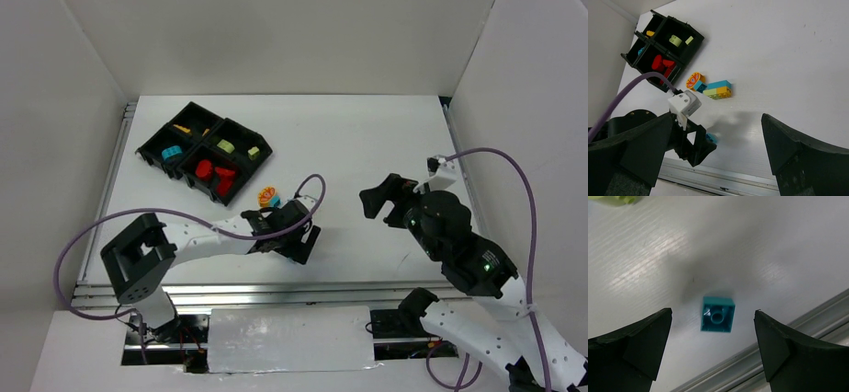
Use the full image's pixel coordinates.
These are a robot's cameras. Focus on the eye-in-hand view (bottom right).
By my estimate, point (621, 218) is fourteen centimetres from the camera.
Relative to the camera, the loose teal brick at (717, 320) sits at a depth of sixteen centimetres.
In the comparison between point (811, 250) and point (761, 316), the closer to the camera is point (761, 316).
The camera is separated from point (697, 314) by eighteen centimetres.
The distance between the camera and point (662, 210) comes out to fourteen centimetres.
